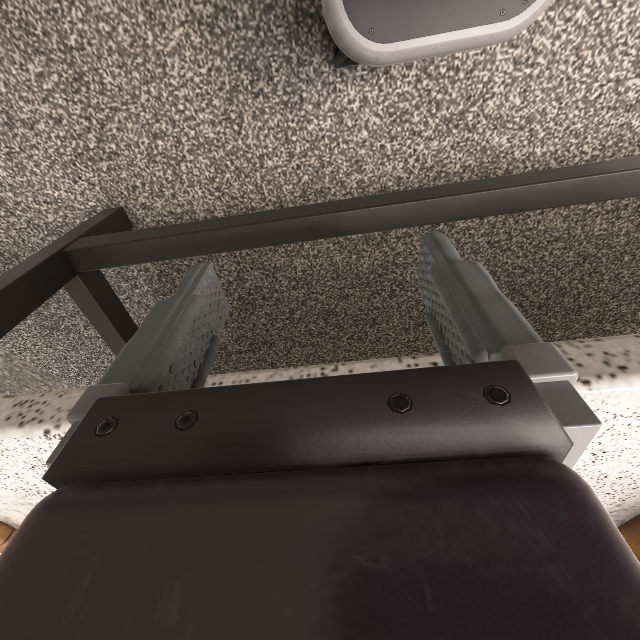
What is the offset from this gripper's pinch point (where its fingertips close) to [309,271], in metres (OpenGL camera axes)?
(-0.036, 0.150, -0.970)

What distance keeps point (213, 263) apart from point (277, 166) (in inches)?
15.71

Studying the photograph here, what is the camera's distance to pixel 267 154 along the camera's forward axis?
0.891 metres

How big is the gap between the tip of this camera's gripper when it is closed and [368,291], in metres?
1.039

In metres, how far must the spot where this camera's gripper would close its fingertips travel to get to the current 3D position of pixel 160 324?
0.072

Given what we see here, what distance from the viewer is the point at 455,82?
0.787m

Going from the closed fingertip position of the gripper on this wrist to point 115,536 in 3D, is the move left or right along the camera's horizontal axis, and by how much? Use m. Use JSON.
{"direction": "left", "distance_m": 0.030}

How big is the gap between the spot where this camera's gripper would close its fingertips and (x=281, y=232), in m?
0.599

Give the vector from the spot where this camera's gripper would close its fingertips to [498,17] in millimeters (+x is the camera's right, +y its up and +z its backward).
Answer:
(302, 488, -383)

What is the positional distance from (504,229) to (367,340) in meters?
0.623

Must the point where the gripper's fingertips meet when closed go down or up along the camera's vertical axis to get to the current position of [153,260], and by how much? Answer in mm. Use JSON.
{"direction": "up", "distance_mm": 122}

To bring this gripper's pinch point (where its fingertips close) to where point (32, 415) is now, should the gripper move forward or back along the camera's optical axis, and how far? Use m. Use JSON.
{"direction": "forward", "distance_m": 0.108}

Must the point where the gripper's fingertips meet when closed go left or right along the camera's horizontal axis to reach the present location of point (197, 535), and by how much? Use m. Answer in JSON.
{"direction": "left", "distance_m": 0.017}

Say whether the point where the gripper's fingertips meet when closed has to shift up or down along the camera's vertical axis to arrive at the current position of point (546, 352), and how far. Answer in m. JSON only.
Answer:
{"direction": "down", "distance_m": 0.029}

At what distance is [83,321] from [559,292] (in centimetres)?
183.3

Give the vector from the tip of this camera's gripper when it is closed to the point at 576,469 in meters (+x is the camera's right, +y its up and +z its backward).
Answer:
(0.220, -0.149, -0.119)

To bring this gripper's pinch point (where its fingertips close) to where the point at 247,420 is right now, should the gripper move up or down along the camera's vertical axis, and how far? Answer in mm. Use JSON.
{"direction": "down", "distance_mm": 42}

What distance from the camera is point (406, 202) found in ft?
2.217

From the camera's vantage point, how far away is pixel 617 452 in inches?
9.98

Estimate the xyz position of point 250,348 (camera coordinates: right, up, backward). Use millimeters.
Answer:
(-297, -122, -1357)
